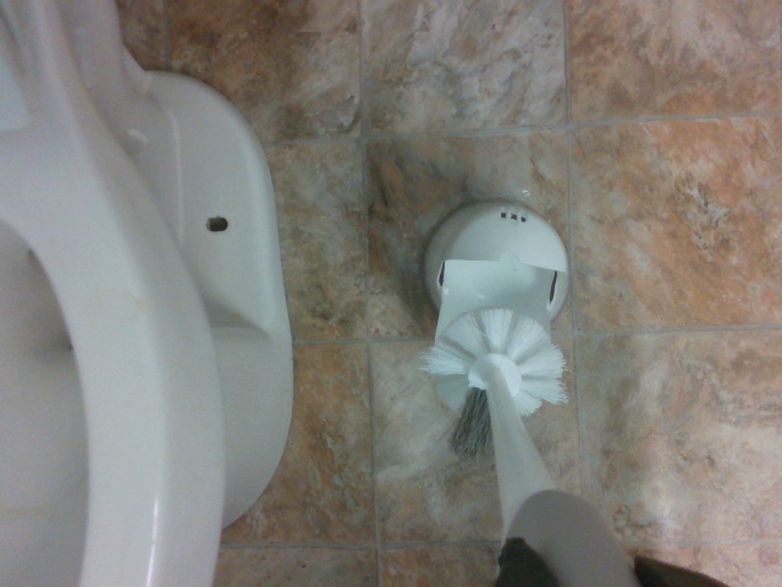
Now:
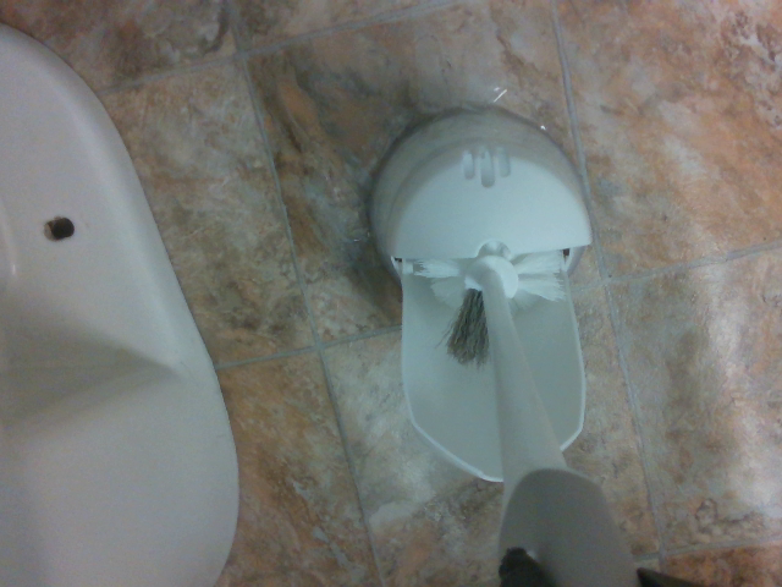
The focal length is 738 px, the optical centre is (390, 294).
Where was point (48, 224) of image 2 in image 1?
[210, 219]
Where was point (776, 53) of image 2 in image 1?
[709, 202]
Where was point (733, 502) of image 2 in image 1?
[642, 510]
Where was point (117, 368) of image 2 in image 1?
[232, 323]
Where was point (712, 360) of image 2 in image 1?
[640, 401]
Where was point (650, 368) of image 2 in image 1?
[597, 400]
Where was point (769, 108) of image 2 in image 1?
[699, 237]
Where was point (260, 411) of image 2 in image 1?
[317, 379]
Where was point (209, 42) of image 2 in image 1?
[344, 126]
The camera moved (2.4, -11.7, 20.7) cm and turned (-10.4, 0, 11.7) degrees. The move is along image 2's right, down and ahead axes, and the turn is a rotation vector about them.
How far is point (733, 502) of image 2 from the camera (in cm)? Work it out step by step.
Match in image 1: (642, 510)
Lens distortion: small
Corrected for the turn = (642, 510) rotated by (10.4, 0, -11.7) degrees = (659, 318)
Disparity in y = 318 - 502 = -184 px
Pixels from centre = 318 - 294 = 24 px
Depth = (focal length · move down - pixels from centre · move ahead) / disparity = (738 · (-11.7) - 24 · 20.7) / (-184) = (-8634.6 - 496.8) / (-184) = -9131.4 / (-184) = 49.6 cm
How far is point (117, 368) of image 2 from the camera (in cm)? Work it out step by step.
Match in image 1: (232, 323)
Lens distortion: small
Corrected for the turn = (232, 323) rotated by (10.4, 0, -11.7) degrees = (227, 221)
Disparity in y = 221 - 368 = -147 px
Pixels from centre = 221 - 294 = -73 px
Depth = (focal length · move down - pixels from centre · move ahead) / disparity = (738 · (-11.7) - (-73) · 20.7) / (-147) = (-8634.6 - (-1511.1)) / (-147) = -7123.5 / (-147) = 48.5 cm
